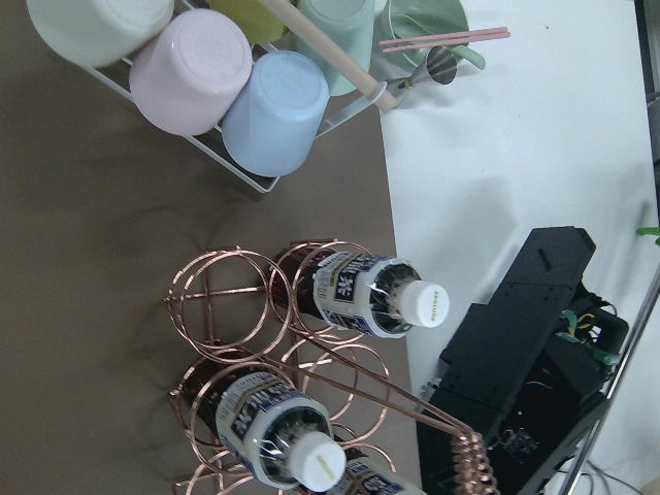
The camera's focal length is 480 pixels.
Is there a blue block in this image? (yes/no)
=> no
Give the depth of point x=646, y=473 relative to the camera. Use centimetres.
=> approx. 92.5 centimetres
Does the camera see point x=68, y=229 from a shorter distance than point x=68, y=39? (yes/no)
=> no
